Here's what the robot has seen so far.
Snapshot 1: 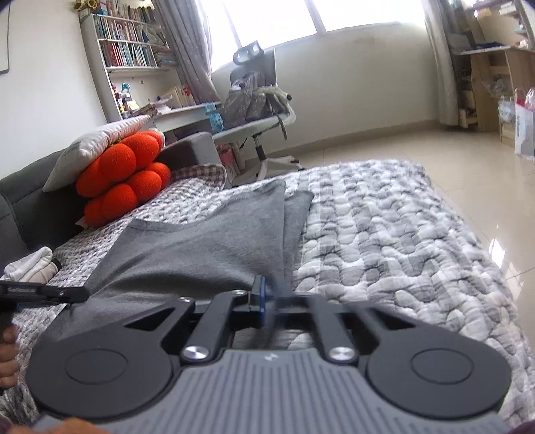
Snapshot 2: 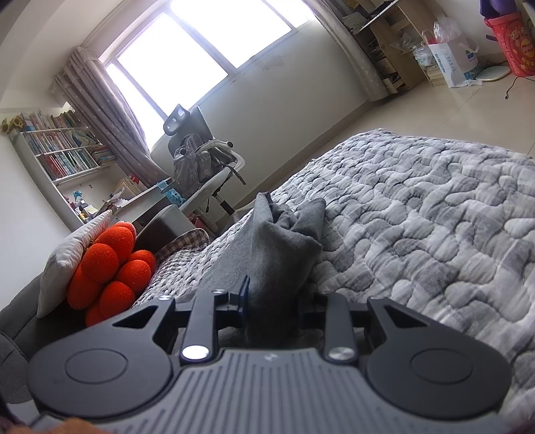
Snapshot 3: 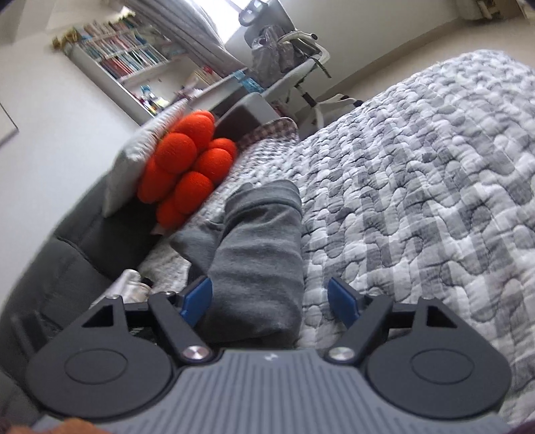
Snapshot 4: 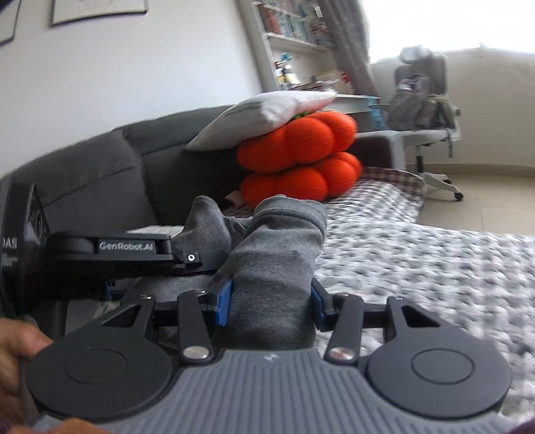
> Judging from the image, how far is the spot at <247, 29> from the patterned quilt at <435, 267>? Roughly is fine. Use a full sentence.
Measured in 3D, the distance from the spot at <247, 29> to the patterned quilt at <435, 267> is 65 inches.
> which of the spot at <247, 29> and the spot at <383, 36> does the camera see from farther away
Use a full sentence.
When the spot at <247, 29> and the spot at <383, 36> are compared by camera distance, the farther is the spot at <383, 36>.
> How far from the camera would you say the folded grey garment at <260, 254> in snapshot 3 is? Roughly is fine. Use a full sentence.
The depth of the folded grey garment at <260, 254> in snapshot 3 is 7 inches.
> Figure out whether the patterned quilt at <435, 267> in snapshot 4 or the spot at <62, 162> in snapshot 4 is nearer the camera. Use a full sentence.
Measured from the camera, the closer of the spot at <62, 162> in snapshot 4 and the patterned quilt at <435, 267> in snapshot 4 is the patterned quilt at <435, 267> in snapshot 4.
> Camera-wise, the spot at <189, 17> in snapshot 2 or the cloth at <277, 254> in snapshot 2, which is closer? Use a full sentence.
Depth-wise, of the spot at <189, 17> in snapshot 2 and the cloth at <277, 254> in snapshot 2, the nearer is the cloth at <277, 254> in snapshot 2.
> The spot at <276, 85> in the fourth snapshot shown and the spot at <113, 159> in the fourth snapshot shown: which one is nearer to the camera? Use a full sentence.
Of the spot at <276, 85> in the fourth snapshot shown and the spot at <113, 159> in the fourth snapshot shown, the one in front from the camera's view is the spot at <113, 159> in the fourth snapshot shown.
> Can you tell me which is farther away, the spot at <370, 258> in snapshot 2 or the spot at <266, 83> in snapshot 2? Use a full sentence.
Of the spot at <370, 258> in snapshot 2 and the spot at <266, 83> in snapshot 2, the one sitting further away is the spot at <266, 83> in snapshot 2.
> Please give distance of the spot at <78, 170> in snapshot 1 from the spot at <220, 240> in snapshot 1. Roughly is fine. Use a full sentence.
From the spot at <78, 170> in snapshot 1 to the spot at <220, 240> in snapshot 1 it is 30 inches.
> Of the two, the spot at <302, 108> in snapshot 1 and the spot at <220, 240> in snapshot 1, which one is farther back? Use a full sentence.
Between the spot at <302, 108> in snapshot 1 and the spot at <220, 240> in snapshot 1, the greater distance from the camera belongs to the spot at <302, 108> in snapshot 1.
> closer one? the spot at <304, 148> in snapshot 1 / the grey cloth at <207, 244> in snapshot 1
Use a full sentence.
Looking at the spot at <304, 148> in snapshot 1 and the grey cloth at <207, 244> in snapshot 1, what sits nearer the lens is the grey cloth at <207, 244> in snapshot 1.
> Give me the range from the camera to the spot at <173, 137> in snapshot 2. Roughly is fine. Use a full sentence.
The depth of the spot at <173, 137> in snapshot 2 is 75 inches.
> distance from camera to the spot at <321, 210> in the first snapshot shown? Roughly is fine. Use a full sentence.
The spot at <321, 210> in the first snapshot shown sits 10 inches from the camera.
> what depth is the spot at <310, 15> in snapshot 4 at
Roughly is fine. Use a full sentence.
The distance from the camera to the spot at <310, 15> in snapshot 4 is 61 inches.
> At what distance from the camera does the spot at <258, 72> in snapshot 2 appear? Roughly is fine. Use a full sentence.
The spot at <258, 72> in snapshot 2 has a depth from the camera of 80 inches.
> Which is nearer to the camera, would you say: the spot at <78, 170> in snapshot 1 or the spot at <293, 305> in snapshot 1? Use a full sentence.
Of the spot at <78, 170> in snapshot 1 and the spot at <293, 305> in snapshot 1, the lower depth value goes to the spot at <293, 305> in snapshot 1.
